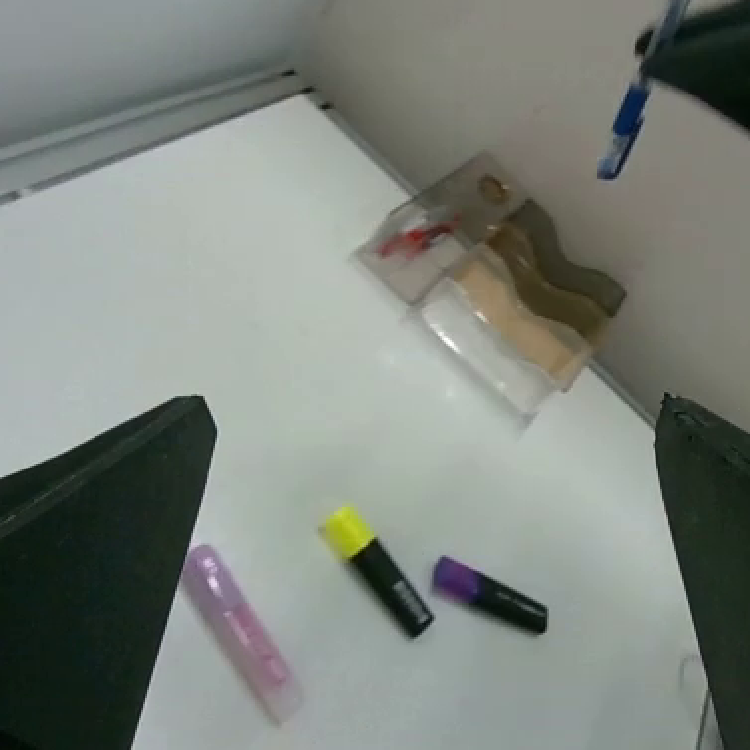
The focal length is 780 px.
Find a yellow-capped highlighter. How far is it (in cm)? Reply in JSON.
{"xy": [349, 536], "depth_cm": 56.1}
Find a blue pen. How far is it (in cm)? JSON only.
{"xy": [677, 2], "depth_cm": 34.1}
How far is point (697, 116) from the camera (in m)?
0.81
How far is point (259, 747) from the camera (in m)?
0.45
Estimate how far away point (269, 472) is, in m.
0.57
